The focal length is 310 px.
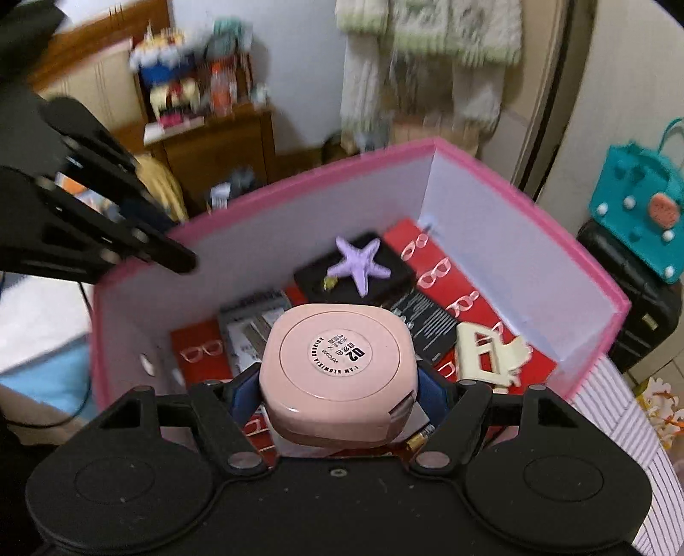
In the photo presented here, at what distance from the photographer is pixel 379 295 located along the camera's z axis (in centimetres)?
26.1

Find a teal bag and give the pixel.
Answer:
(641, 214)

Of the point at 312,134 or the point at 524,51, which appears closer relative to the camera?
the point at 524,51

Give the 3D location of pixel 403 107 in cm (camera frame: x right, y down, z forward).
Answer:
(30.8, -85.3, 125.3)

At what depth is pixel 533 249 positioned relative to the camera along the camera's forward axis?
20.2 cm

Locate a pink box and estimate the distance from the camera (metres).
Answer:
(299, 180), 0.216 metres

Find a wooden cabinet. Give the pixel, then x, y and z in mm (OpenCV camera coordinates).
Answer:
(213,145), at (-406, -499, 924)

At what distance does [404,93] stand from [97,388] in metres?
1.496

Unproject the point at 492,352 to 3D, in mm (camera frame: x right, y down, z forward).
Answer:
(108, 40, 199)

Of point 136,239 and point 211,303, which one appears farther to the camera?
point 211,303

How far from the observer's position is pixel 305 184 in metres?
0.220

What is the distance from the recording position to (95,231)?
122 mm

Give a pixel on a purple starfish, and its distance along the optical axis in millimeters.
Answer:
(358, 262), 266 millimeters

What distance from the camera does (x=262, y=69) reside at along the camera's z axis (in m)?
1.066

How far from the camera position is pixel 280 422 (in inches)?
4.66

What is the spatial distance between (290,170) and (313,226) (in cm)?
135.3

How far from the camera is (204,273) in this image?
0.226 meters

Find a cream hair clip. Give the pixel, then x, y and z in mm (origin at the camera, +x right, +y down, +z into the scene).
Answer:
(486,356), at (105, 43, 202)

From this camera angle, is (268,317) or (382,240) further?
(382,240)

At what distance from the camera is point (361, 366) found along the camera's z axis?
0.127 metres

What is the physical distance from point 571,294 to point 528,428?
0.572 feet

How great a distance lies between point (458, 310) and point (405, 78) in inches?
52.04

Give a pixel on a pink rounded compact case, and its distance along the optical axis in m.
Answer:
(337,362), 0.129 m
